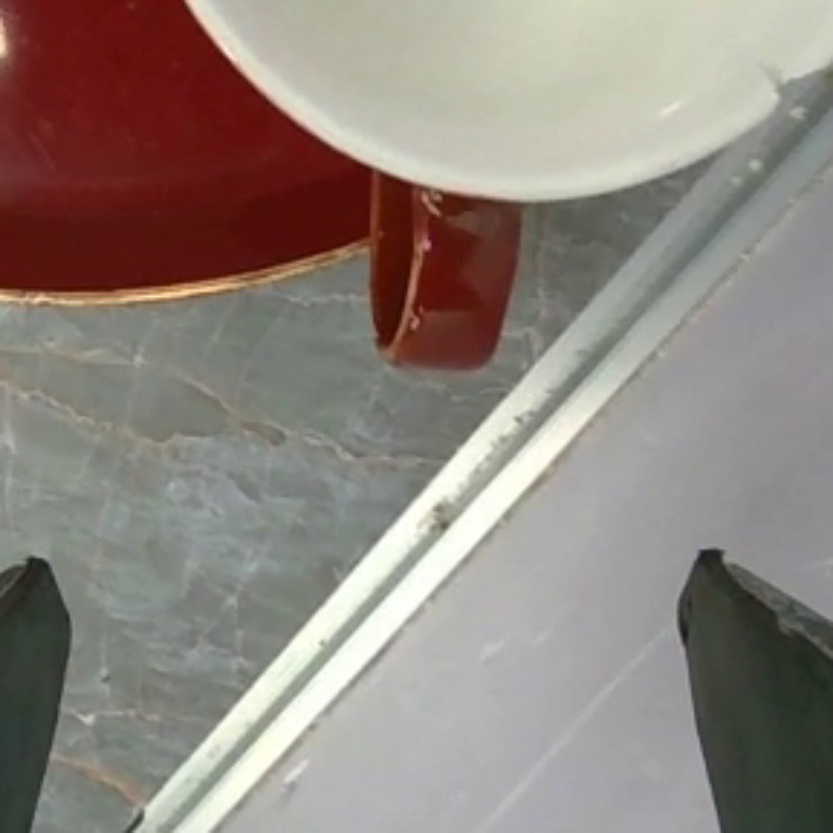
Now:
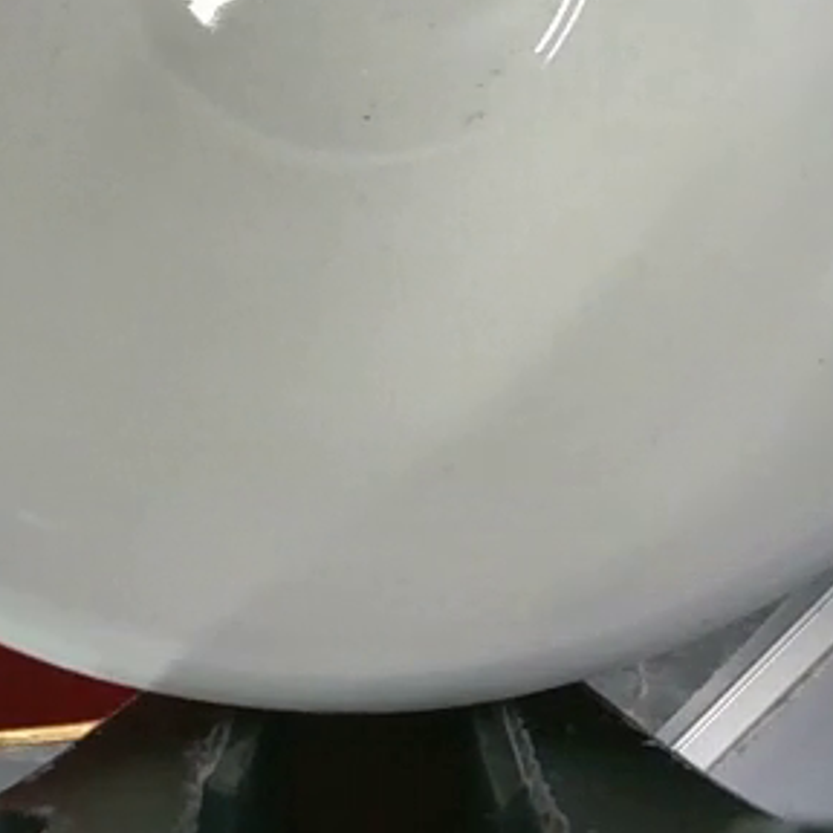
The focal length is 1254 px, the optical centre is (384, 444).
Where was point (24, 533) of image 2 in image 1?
[243, 26]
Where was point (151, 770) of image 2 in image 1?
on the gripper
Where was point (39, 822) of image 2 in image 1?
on the gripper
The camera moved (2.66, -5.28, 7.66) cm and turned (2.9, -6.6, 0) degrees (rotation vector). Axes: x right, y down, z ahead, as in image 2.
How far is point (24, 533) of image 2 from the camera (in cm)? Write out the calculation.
In image 1: (243, 26)
Lens distortion: small
Corrected for the turn = (243, 26) rotated by (-2.9, 6.6, 0) degrees = (389, 98)
Shift in y = 98 - 533 = -435 px
Pixels from centre = 98 - 444 = -346 px
Depth = (focal length × move down - pixels from centre × move ahead) / shift = (1254 × (-5.28) - (-346) × 7.66) / (-435) = (-6621.12 - (-2650.36)) / (-435) = -3970.76 / (-435) = 9.1 cm
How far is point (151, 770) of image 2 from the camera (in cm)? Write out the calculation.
In image 1: it moves with the camera, so can't triangulate
Estimated depth ≈ 8.4 cm
